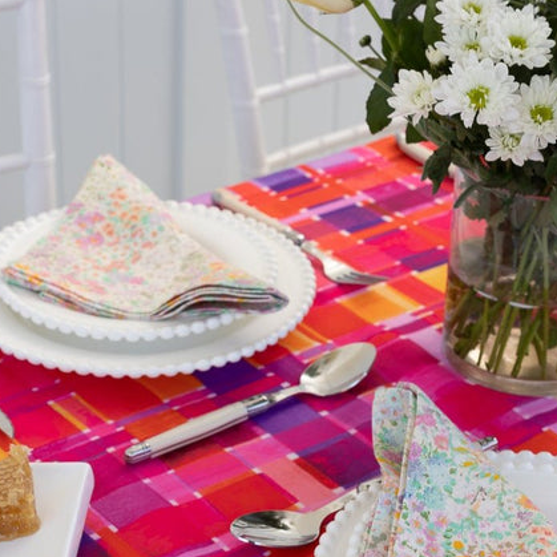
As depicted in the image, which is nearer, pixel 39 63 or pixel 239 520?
pixel 239 520

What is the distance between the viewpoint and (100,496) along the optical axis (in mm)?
1109

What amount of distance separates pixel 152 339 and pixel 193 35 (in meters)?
1.79

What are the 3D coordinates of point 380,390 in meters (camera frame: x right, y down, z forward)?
(0.08, 0.09, 1.05)

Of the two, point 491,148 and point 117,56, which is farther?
point 117,56

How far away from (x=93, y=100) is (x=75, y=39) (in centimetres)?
15

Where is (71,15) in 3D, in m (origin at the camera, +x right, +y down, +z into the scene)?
(-0.43, -0.55, 2.77)

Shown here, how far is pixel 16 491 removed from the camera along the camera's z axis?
101 centimetres

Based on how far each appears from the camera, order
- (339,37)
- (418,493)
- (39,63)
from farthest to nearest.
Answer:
(339,37)
(39,63)
(418,493)

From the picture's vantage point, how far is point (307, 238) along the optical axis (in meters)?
1.54

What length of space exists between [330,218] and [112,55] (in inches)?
56.1

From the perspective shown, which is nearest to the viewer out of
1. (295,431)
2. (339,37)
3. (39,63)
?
(295,431)

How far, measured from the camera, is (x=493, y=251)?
121 centimetres

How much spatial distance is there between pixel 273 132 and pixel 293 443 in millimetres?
2141

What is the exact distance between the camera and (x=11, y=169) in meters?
1.78

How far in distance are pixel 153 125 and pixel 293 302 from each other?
1.76 m

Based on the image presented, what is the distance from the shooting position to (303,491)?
3.69ft

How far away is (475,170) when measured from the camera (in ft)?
3.76

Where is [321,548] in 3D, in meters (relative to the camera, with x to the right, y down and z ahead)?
(0.03, 0.21, 0.99)

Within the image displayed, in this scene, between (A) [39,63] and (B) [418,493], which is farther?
(A) [39,63]

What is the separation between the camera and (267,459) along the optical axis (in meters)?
1.17

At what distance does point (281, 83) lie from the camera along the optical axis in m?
2.04

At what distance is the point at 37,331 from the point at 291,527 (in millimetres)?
373
